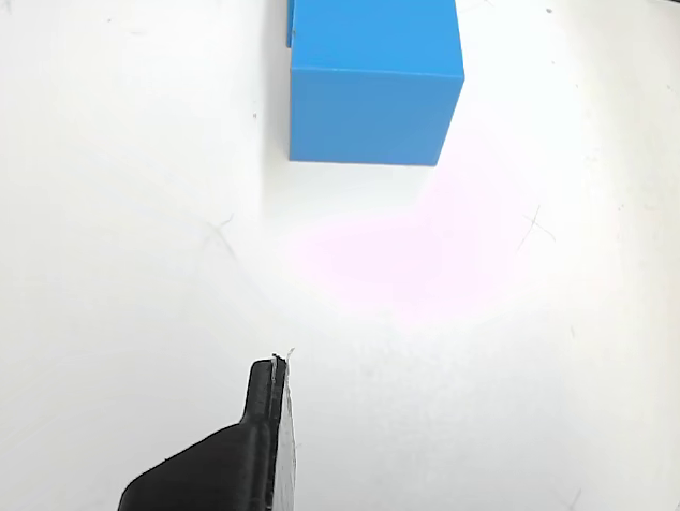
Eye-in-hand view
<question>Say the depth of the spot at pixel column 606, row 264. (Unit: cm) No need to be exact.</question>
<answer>35 cm.</answer>
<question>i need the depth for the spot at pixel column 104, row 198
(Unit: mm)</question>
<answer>338 mm.</answer>
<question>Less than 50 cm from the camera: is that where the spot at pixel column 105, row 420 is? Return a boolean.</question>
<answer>True</answer>
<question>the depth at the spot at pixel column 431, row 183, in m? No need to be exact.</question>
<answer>0.36 m.</answer>
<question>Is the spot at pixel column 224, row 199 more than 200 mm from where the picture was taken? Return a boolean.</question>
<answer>True</answer>
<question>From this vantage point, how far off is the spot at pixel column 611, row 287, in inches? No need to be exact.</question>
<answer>14 in.</answer>
